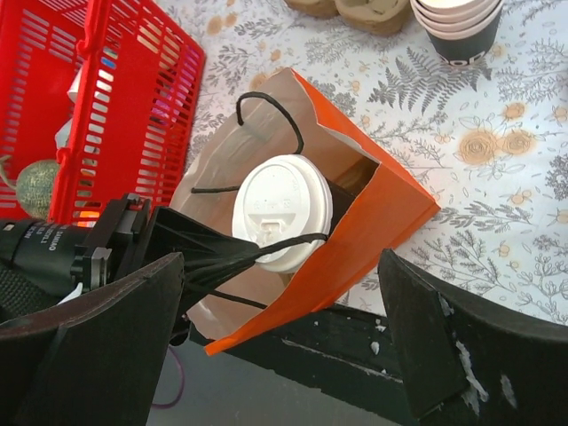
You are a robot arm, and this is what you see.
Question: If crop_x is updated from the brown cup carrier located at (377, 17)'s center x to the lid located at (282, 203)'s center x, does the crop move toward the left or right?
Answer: Left

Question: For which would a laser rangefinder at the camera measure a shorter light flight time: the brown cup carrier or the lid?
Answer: The lid

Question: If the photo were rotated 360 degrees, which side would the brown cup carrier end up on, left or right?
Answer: Right

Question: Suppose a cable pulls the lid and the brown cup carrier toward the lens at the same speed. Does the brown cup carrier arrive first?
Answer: No

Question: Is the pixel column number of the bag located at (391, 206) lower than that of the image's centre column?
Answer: No

